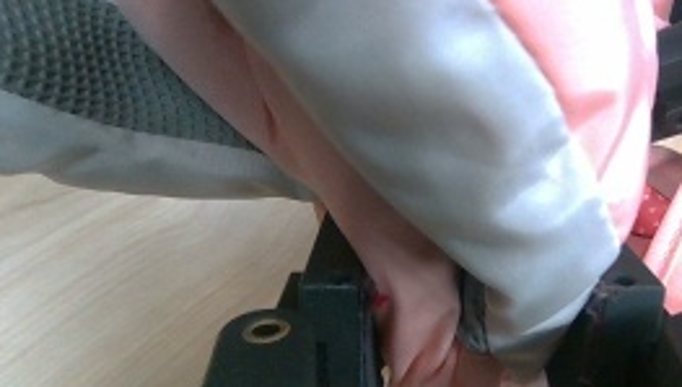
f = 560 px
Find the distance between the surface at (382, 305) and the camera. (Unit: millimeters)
Roughly 84 mm from the viewpoint.

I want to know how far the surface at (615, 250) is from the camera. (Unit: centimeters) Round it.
It's 7 cm away.

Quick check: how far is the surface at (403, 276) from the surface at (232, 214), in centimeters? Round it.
That's roughly 17 cm.

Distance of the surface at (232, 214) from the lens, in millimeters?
Approximately 242 mm.

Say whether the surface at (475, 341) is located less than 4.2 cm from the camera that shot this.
No.

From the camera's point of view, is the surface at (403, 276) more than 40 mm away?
Yes.

